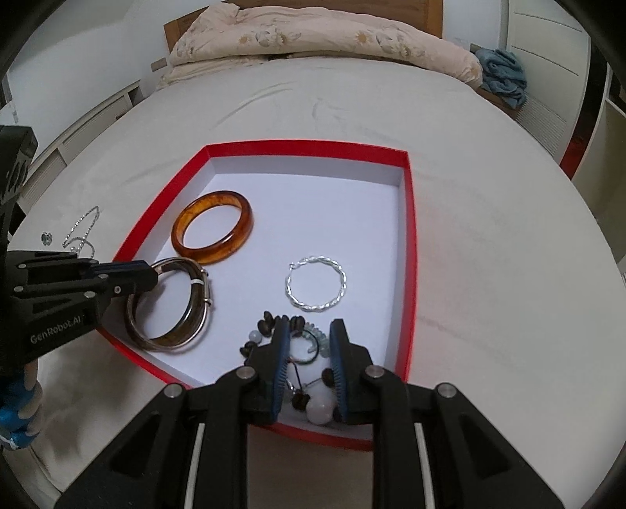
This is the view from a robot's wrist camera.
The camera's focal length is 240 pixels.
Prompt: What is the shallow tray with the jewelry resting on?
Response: A bed with a pale sheet

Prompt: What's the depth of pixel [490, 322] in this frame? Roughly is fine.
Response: Pixel [490, 322] is at a depth of 129 mm.

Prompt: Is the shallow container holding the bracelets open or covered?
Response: It is open, with no lid over it.

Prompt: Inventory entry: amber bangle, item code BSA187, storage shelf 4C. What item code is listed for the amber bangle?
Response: The item code listed is BSA187.

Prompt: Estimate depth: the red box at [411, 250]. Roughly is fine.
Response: The red box at [411, 250] has a depth from the camera of 126 mm.

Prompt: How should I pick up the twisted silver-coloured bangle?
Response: Grip its rim gently so that the thin twisted band doesn't bend.

